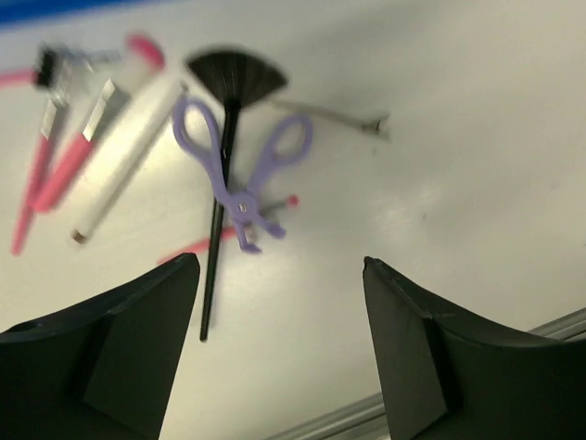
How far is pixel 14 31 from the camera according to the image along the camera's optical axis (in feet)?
0.653

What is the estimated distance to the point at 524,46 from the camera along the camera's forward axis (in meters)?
0.233

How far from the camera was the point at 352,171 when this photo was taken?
24.5 centimetres

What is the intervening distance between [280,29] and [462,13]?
112 millimetres

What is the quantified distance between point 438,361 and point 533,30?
24.9cm

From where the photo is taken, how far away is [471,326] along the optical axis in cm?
7.8

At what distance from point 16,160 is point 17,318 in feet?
0.366

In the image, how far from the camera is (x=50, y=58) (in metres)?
0.201

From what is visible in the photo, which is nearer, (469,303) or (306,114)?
(306,114)

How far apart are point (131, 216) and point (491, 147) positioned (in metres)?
0.248

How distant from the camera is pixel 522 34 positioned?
0.230 metres

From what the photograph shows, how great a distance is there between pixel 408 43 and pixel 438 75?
28 millimetres

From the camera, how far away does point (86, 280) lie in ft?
0.809

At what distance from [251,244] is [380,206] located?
9.3cm

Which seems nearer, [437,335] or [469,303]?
[437,335]

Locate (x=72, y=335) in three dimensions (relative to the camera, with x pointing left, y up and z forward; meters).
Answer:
(0.042, -0.022, 0.069)

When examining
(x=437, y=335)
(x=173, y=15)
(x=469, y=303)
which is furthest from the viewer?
(x=469, y=303)

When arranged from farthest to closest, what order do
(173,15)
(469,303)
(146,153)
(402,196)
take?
(469,303) > (402,196) > (146,153) > (173,15)

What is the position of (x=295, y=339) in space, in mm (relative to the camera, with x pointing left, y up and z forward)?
(-2, -92, 279)

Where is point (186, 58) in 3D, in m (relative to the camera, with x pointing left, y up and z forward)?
(0.062, 0.094, 0.213)

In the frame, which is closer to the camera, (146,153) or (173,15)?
(173,15)

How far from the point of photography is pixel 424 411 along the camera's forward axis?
0.082 m

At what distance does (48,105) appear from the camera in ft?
0.694
